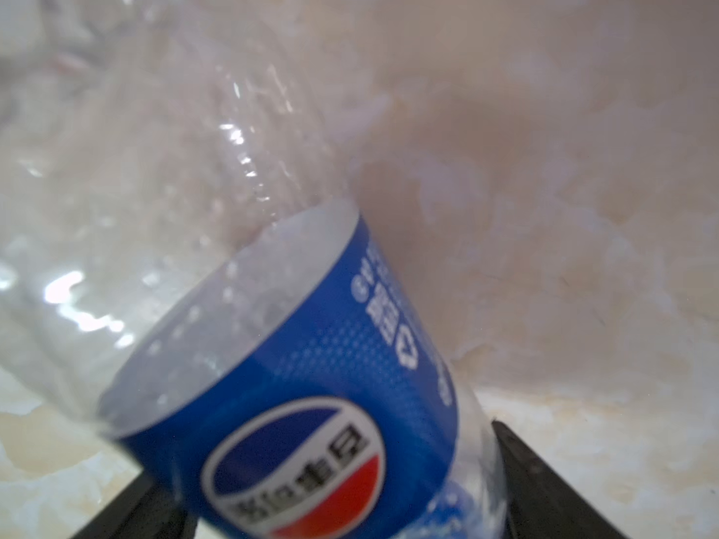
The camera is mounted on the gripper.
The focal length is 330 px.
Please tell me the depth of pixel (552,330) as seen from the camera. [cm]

10.9 cm

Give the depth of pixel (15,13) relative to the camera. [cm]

7.6 cm

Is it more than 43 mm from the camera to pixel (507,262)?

Yes

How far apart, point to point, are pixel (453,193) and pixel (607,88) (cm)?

4.6 cm

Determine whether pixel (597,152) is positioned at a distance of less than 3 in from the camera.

No

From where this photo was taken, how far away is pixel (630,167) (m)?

0.095 m

